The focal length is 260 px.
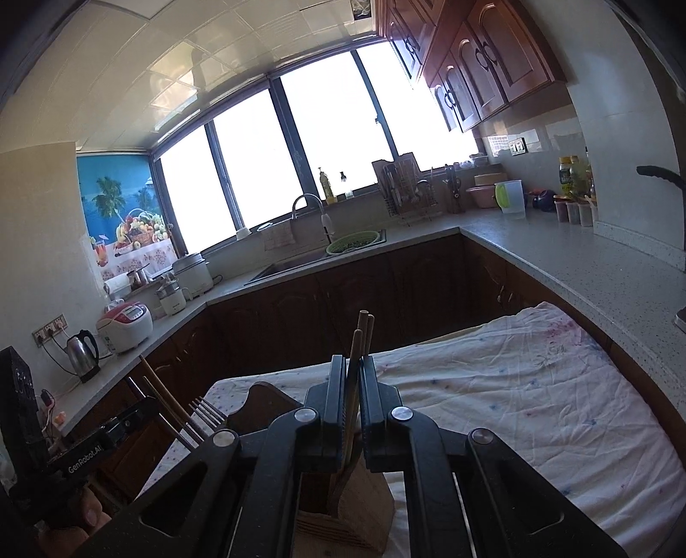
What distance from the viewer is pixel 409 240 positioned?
1149 millimetres

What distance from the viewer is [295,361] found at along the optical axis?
1.47 m

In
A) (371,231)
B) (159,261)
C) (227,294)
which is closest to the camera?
(227,294)

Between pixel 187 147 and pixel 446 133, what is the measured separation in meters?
2.11

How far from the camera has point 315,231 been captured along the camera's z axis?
5.619ft

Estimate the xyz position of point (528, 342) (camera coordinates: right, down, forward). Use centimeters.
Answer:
(29.8, 7.9, 35.9)

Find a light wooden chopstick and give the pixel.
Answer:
(355, 348)

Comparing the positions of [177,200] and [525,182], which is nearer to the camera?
[525,182]

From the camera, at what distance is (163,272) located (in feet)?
5.91

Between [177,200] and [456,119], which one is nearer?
[456,119]

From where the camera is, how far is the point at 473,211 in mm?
1306

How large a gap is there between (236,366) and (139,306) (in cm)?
73.6

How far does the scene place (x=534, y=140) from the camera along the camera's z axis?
2.956 ft

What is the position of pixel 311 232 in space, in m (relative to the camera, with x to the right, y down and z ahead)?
(-0.250, -0.414, 1.718)

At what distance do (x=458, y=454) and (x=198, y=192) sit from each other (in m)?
2.45

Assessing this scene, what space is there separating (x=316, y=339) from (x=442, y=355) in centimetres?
104.0

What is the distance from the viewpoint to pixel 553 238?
0.59m

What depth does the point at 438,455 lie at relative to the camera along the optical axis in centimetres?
5.7
